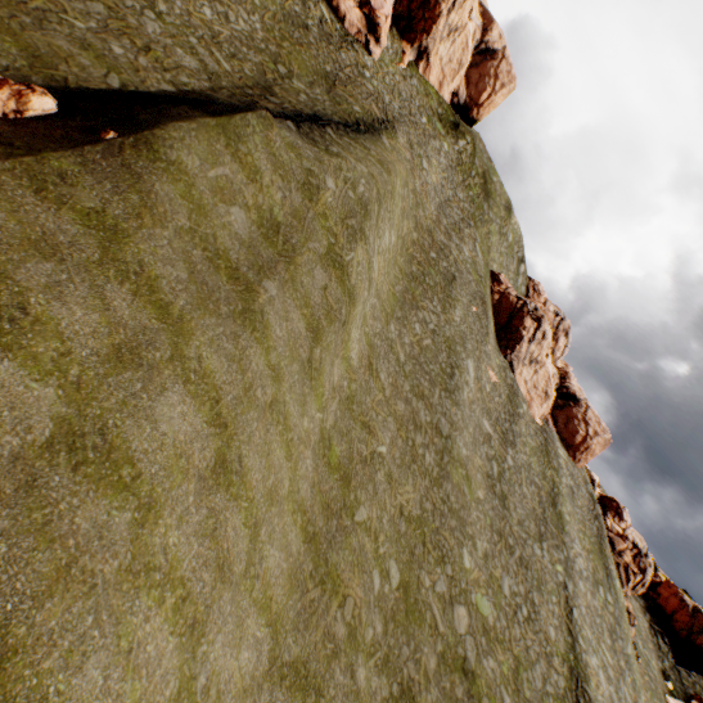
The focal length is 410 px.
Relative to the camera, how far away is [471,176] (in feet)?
172

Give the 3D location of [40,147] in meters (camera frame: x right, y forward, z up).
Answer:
(-8.43, 10.68, 5.55)

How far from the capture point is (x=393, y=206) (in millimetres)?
27884

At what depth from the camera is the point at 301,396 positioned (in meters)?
16.3

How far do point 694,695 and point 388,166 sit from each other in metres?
61.4

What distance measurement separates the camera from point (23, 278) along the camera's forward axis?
858 cm

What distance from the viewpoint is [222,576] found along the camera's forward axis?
36.4 ft

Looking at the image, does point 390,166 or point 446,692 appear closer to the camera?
point 446,692

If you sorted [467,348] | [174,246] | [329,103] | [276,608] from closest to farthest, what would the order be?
1. [174,246]
2. [276,608]
3. [329,103]
4. [467,348]

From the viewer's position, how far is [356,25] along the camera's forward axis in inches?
1556

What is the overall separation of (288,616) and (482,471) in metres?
20.8

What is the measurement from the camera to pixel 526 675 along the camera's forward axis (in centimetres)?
2450

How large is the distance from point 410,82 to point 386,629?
51.1 m

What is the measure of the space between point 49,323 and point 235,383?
17.3 ft

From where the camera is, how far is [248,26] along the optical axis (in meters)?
28.3

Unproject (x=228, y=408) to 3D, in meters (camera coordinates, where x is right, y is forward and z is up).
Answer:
(-3.69, 12.23, -1.66)

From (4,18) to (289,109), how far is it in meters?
13.5

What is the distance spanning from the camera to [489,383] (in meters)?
39.1

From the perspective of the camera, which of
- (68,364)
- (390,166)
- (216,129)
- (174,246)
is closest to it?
(68,364)

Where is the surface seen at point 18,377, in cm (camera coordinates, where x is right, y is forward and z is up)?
(-651, 787, -49)

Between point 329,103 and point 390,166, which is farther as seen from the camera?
point 329,103

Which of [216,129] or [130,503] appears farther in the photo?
[216,129]

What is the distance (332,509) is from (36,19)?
23972 mm
